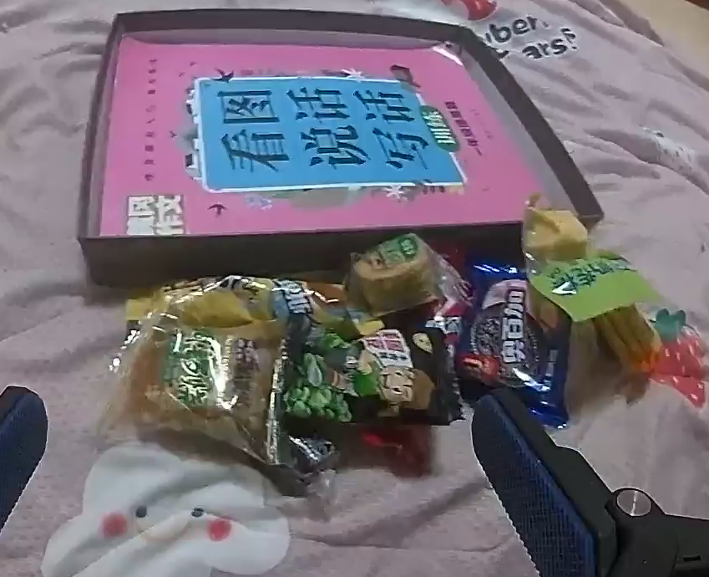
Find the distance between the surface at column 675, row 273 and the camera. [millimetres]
308 mm
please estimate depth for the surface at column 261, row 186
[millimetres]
284 mm
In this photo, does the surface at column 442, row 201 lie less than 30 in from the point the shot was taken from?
yes
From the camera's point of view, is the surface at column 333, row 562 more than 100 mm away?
yes
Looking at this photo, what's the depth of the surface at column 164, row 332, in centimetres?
19.8 cm
